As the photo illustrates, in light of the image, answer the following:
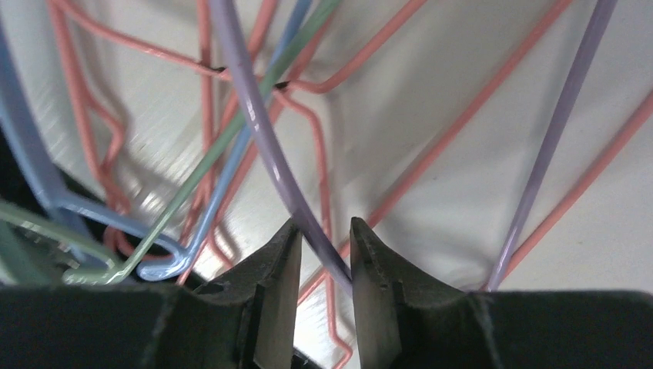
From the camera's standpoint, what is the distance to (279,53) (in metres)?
0.123

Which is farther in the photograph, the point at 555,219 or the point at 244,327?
the point at 555,219

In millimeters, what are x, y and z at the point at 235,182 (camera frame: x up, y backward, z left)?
(1, -154, 44)

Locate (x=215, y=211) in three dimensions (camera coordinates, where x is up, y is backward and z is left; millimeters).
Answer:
(-13, -153, 53)

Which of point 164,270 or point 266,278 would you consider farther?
point 164,270

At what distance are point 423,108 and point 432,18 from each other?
0.033 metres

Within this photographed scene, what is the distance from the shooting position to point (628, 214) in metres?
0.148

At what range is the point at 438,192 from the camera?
0.149 metres

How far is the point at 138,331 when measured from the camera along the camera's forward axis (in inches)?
1.23

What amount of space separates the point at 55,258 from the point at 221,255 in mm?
78

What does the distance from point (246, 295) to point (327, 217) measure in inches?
3.68

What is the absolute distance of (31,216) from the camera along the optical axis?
0.136m

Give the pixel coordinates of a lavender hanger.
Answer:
(254, 115)

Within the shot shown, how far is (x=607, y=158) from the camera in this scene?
136 mm

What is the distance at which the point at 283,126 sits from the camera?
0.461ft

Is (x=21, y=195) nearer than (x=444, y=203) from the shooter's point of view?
No

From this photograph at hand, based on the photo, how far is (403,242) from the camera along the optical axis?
6.43 inches

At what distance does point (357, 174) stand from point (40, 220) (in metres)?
0.135
